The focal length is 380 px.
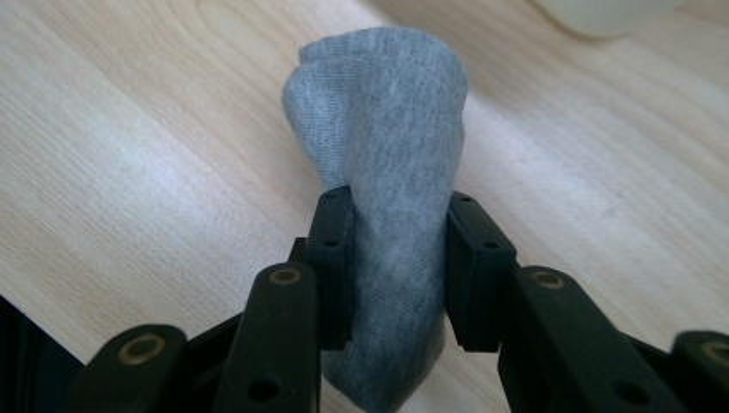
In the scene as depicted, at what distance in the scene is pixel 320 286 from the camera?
0.247 feet

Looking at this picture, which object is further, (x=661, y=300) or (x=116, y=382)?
(x=661, y=300)

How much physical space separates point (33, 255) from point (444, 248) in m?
0.161

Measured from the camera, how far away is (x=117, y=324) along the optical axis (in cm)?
14.7

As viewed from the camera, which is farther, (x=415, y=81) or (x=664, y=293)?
(x=664, y=293)

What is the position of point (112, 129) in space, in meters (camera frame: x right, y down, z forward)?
(-0.099, -0.030, 0.146)

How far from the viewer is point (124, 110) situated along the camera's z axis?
14.6cm

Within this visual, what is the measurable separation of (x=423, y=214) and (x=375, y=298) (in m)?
0.022

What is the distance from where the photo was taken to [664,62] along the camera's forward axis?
14.7 cm

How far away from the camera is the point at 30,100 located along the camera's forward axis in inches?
5.75

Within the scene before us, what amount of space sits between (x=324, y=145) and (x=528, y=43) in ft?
0.332

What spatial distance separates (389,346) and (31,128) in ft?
0.533

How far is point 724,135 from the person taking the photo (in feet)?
0.483

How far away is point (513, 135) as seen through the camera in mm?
147

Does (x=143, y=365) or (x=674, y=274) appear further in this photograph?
(x=674, y=274)

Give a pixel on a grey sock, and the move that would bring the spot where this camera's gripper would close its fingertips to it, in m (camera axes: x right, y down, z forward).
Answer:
[384,162], offset (-0.004, -0.017, -0.025)

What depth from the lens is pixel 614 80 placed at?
0.146 meters

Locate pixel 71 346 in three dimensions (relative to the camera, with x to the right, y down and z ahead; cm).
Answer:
(-11.6, 5.6, 14.7)
